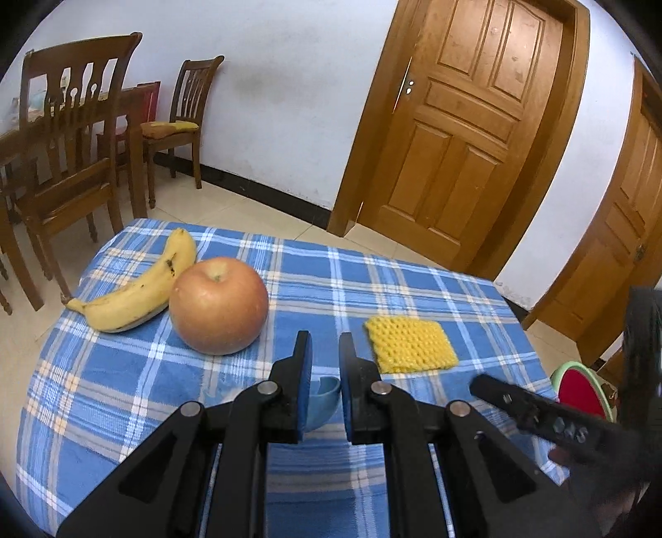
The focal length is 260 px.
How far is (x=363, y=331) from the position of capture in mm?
229

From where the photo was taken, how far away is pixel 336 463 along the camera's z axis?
0.132 metres

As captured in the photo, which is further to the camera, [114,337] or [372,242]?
[372,242]

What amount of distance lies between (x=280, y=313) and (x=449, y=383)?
0.169 m

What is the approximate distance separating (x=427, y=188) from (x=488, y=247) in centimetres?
48.4

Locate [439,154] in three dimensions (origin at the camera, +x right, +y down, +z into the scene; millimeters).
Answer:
(609, -654, 1197)

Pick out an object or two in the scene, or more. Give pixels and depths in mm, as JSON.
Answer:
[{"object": "apple", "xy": [219, 306], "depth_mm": 141}, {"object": "banana", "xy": [137, 290], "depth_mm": 152}]

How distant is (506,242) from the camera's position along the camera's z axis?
3.463ft

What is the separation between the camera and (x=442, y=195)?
1.303 meters

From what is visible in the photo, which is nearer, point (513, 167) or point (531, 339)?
point (513, 167)

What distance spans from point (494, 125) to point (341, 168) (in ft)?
2.915

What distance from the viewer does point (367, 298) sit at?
264 millimetres

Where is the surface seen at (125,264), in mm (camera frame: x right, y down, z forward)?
(-211, -10, 203)

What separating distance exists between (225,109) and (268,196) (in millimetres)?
656

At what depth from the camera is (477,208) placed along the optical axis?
4.064 feet

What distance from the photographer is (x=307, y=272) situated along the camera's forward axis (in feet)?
0.884

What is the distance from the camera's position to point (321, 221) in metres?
1.445

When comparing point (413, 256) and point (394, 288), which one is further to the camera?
point (413, 256)
